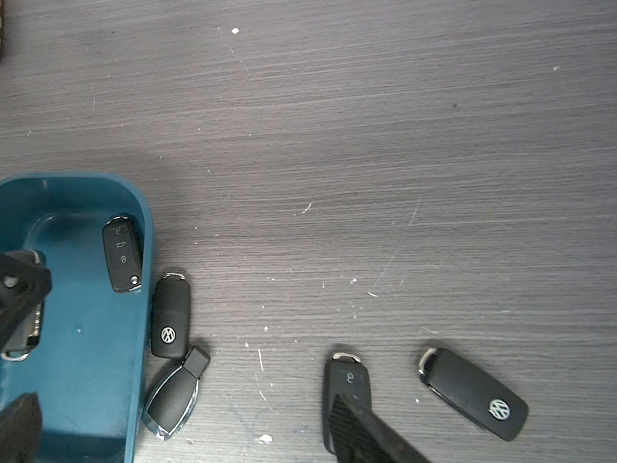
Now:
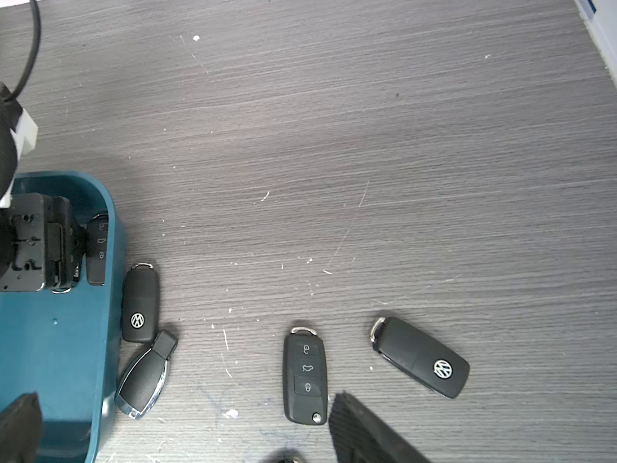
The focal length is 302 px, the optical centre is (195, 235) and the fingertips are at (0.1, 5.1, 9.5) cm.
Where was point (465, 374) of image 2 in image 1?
[523, 417]
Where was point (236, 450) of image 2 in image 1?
out of view
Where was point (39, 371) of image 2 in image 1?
[63, 381]
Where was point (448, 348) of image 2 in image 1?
[503, 385]
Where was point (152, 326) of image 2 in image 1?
[183, 342]
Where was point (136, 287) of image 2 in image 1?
[166, 299]
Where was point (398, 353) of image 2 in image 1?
[450, 388]
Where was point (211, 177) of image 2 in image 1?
[248, 183]
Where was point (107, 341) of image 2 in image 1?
[142, 353]
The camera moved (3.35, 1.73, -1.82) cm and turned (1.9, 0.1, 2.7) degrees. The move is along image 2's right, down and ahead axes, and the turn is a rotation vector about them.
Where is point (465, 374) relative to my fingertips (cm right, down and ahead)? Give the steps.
In image 1: (523, 417)
Lens distortion: small
Corrected for the turn = (523, 417) rotated by (-1.9, -0.1, -2.7) degrees = (537, 414)
Parallax in x = 537 - 465 = 72 px
Pixels from centre = 537 - 195 = 342 px
Depth = (focal length * move right - pixels from centre * move ahead) / parallax = (302 * 3.35 - 342 * (-1.82)) / 72 = (1011.7 - (-622.44)) / 72 = 1634.14 / 72 = 22.7 cm
Right of the camera ≈ 20.4 cm
Down from the camera ≈ 9.8 cm
Offset = (right, down, depth) - fingertips = (20.4, 9.8, 22.7) - (0.1, 5.1, 9.5) = (20.3, 4.7, 13.2) cm
Is that point where the fingertips would close? no
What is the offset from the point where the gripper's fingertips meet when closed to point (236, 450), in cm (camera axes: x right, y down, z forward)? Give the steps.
In image 1: out of view, so can't triangulate
Depth ≈ 25.5 cm
Right of the camera ≈ 3.5 cm
Down from the camera ≈ 17.0 cm
Offset = (right, down, depth) - fingertips = (3.5, 17.0, 25.5) - (0.1, 5.1, 9.5) = (3.4, 11.9, 16.0) cm
Is that point where the fingertips would close? no
